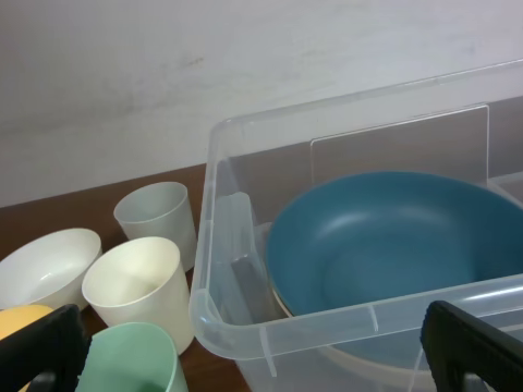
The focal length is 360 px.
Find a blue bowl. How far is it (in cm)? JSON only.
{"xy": [389, 234], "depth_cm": 32.7}
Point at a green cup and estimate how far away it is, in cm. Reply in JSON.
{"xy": [132, 363], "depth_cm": 23.2}
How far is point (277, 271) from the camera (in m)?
0.271
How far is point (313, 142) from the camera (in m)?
0.370
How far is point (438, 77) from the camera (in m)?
0.348
